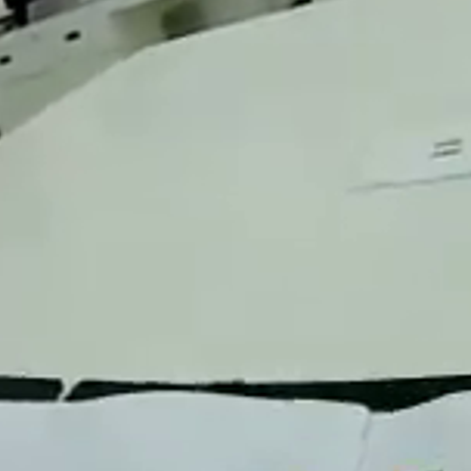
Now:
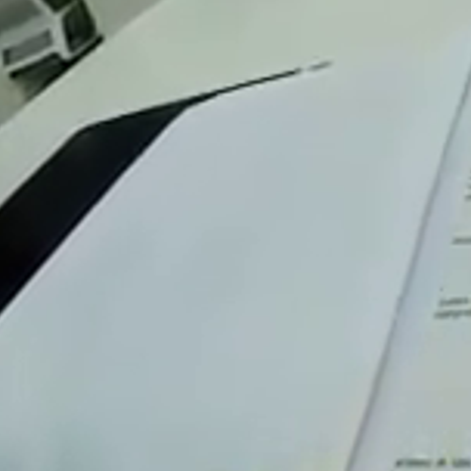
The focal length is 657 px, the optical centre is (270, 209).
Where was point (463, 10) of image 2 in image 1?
[336, 298]
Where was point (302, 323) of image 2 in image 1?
out of view
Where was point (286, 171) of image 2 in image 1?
out of view
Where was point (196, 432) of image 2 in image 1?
out of view
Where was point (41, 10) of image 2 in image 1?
out of view
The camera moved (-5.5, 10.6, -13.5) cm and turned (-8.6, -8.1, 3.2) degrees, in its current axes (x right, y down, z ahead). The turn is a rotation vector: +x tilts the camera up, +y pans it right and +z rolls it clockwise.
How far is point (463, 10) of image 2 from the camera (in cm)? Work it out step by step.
Match in image 1: (336, 298)
Lens distortion: too large to triangulate
Depth by eye ~ 34.1 cm
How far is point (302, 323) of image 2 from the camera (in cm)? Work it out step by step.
Match in image 1: out of view, so can't triangulate
Depth by eye ~ 17.4 cm
